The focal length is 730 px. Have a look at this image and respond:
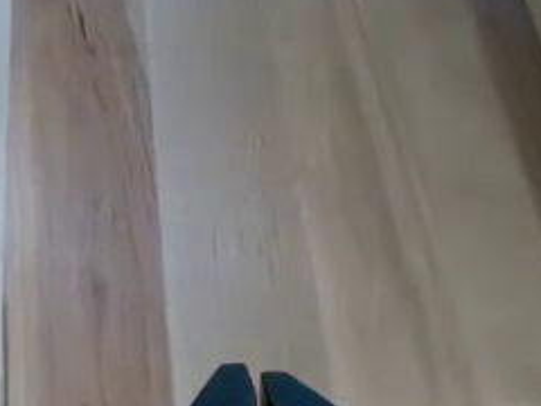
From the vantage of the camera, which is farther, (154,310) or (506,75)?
(506,75)

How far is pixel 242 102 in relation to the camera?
242 mm

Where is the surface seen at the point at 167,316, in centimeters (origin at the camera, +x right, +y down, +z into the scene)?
(-2.8, 3.1, 19.7)

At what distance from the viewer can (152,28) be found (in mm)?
250

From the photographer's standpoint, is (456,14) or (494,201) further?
(456,14)

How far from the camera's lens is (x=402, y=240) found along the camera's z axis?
0.747ft

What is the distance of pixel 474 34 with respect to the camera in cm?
28.3

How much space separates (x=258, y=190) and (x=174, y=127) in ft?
0.109

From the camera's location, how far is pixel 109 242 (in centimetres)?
20.4

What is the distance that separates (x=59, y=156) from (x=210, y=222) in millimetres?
49

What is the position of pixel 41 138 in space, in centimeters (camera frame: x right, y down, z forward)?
(-6.9, -1.9, 21.7)

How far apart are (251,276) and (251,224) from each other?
17 millimetres

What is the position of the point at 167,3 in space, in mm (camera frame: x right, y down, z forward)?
(-36, -68, 258)

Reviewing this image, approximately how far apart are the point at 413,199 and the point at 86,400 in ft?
0.392

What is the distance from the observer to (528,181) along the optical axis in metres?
0.252

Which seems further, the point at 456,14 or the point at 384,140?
the point at 456,14

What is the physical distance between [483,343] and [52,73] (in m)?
0.155

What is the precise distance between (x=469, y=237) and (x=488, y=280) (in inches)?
0.58

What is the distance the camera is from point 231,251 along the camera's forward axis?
0.696 ft

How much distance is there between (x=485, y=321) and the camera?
0.720ft

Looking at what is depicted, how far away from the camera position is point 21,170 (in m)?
0.210

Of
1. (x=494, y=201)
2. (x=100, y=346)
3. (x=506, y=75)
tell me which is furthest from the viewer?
(x=506, y=75)

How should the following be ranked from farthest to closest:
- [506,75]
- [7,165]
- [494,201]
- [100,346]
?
[506,75]
[494,201]
[7,165]
[100,346]
